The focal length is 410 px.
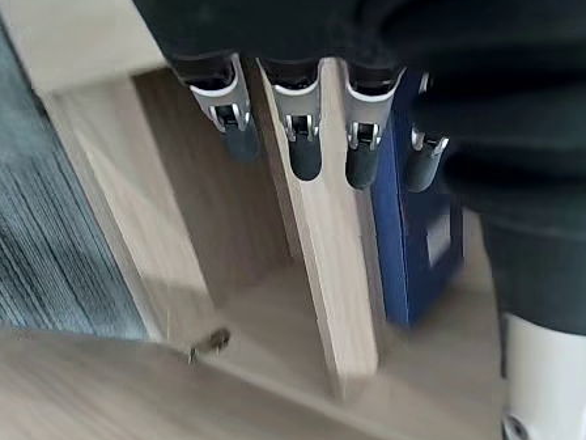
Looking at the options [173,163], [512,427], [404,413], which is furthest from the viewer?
[173,163]

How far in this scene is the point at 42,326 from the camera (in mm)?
650

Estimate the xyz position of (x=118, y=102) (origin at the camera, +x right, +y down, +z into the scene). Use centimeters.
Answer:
(-25.1, -16.6, 65.7)

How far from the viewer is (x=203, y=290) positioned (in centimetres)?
76.7

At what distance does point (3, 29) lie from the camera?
61.2 centimetres

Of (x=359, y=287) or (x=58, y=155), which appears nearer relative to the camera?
(x=359, y=287)

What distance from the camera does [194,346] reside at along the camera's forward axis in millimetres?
647

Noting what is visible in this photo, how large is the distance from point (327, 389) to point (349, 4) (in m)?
0.49

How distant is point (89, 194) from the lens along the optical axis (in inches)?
25.94

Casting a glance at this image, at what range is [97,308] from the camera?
711 millimetres

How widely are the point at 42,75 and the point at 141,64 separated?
0.773 feet

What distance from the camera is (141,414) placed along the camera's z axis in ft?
1.79

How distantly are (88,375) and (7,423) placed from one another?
0.12m

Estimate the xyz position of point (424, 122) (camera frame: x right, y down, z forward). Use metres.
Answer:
(0.022, -0.016, 0.068)

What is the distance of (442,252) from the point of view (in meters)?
0.56

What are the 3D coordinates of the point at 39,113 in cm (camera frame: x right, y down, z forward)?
(-35.5, -14.6, 64.8)

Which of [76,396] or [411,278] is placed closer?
[411,278]

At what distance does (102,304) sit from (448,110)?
0.76 meters

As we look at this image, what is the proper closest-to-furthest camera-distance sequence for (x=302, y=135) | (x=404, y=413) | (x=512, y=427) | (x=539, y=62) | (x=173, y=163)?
(x=539, y=62)
(x=512, y=427)
(x=302, y=135)
(x=404, y=413)
(x=173, y=163)

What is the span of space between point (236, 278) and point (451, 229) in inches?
16.47

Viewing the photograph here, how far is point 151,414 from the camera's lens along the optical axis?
0.54 meters

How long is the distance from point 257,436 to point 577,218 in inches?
19.25

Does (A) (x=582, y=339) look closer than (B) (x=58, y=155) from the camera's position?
Yes
